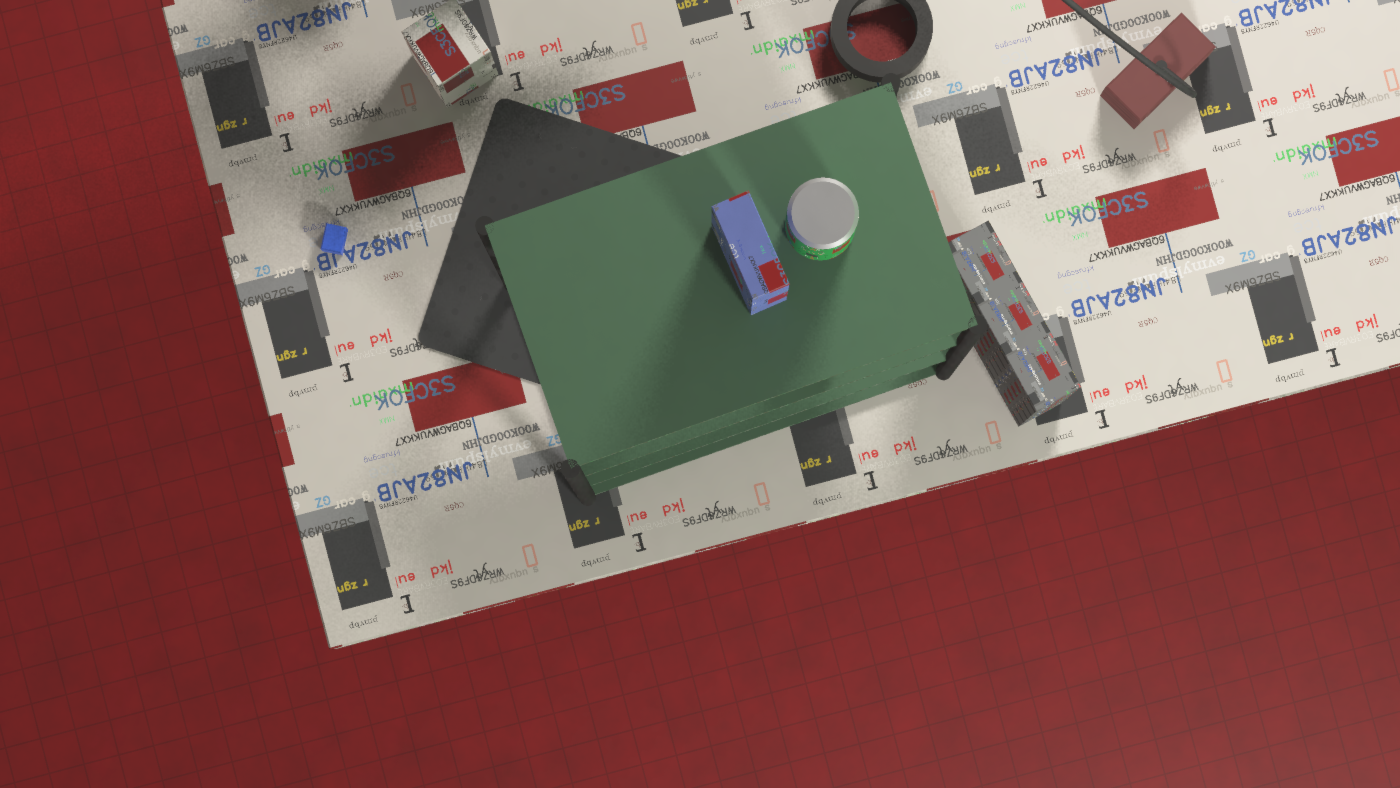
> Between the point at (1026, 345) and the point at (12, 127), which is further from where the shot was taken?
point at (12, 127)
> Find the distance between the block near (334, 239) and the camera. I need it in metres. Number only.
5.20
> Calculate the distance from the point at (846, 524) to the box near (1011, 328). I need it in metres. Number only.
1.09
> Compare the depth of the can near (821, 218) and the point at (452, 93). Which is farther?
point at (452, 93)
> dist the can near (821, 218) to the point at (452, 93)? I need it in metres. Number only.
0.83
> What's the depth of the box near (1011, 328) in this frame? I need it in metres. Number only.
4.93
